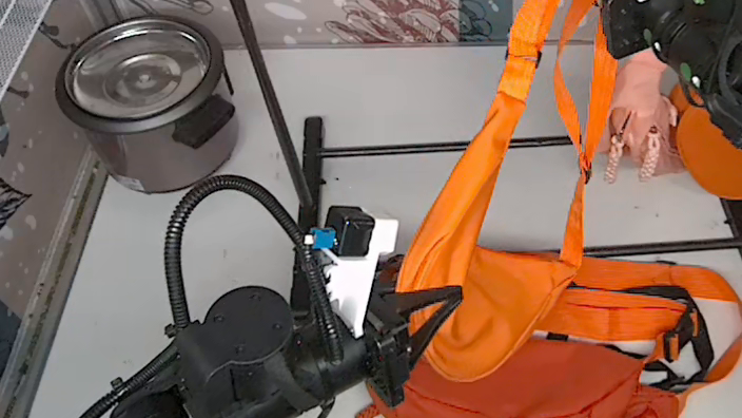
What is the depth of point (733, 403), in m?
0.870
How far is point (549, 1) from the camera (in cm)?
64.2
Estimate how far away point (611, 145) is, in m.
0.874
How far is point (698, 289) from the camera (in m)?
0.954
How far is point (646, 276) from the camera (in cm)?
96.4
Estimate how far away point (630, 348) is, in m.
0.904
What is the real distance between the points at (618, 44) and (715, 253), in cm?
45.3
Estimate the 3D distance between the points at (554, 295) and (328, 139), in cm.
47.1
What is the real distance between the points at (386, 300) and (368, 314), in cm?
2.6
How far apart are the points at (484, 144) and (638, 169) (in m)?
0.320
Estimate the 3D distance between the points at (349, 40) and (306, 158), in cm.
27.5
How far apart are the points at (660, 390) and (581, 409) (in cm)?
10.6
